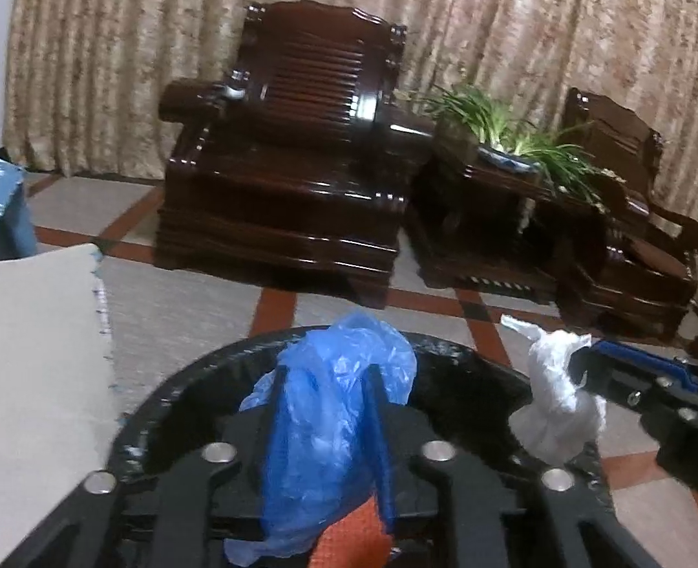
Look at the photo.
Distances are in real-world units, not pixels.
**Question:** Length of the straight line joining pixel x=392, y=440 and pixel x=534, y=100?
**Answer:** Roughly 2060 mm.

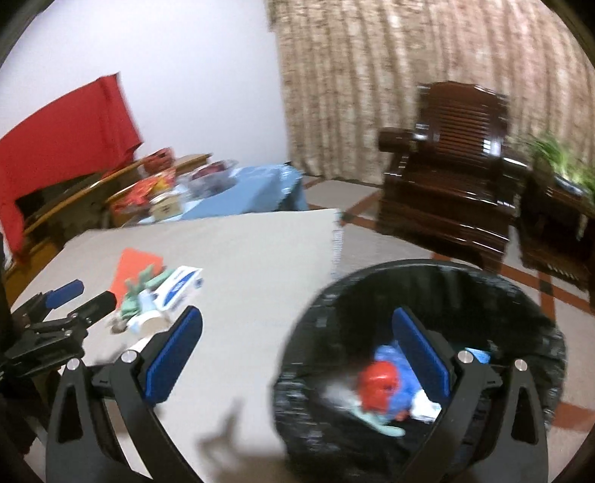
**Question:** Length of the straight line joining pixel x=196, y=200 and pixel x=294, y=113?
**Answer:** Roughly 1996 mm.

